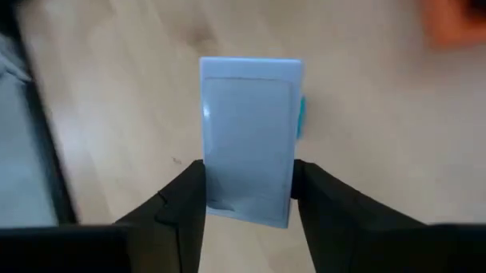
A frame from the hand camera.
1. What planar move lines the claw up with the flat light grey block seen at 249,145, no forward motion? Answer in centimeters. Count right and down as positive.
[0, -2]
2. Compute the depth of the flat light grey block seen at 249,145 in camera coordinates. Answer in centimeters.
9
